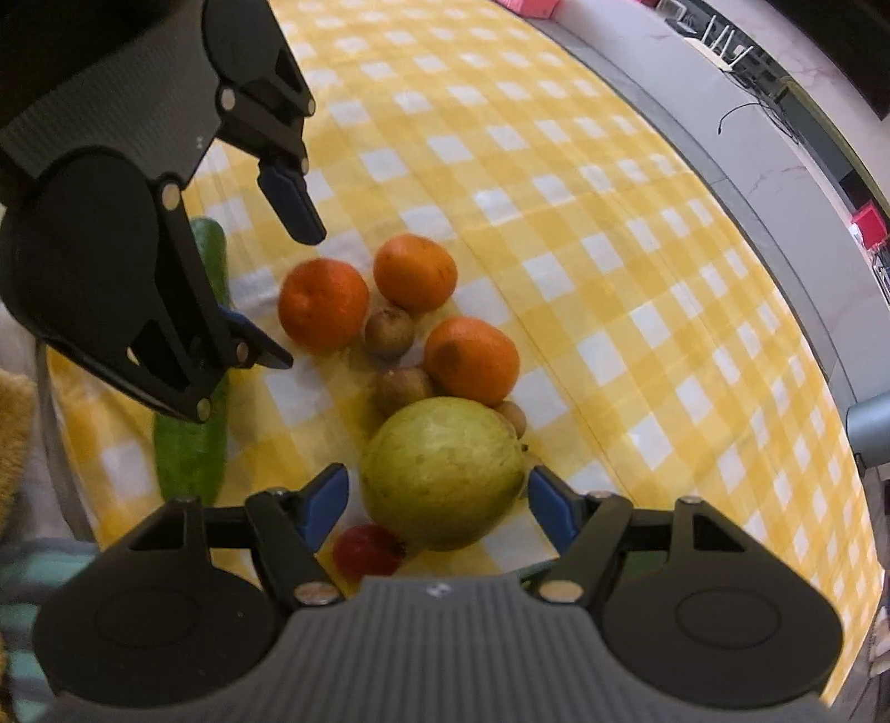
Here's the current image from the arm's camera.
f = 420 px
I want to know how far the small brown fruit seen at (387, 330) is from the cucumber seen at (189, 452).
Options: 10.8 cm | 5.9 cm
=> 10.8 cm
Which one is closer up, the small brown fruit seen at (387, 330) or the cucumber?
Options: the cucumber | the small brown fruit
=> the cucumber
Would you mind estimating how wide the small brown fruit seen at (387, 330) is?
Options: 5.3 cm | 2.4 cm | 1.1 cm
=> 2.4 cm
